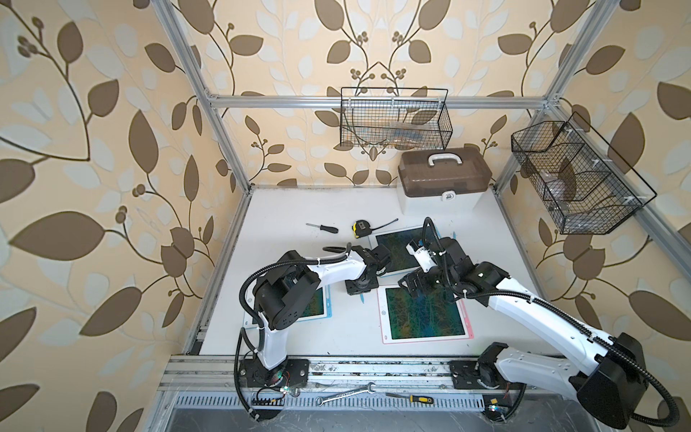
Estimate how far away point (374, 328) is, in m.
0.841
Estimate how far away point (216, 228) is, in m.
1.033
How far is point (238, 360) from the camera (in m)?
0.774
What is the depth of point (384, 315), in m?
0.861
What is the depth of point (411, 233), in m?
1.065
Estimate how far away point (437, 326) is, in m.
0.843
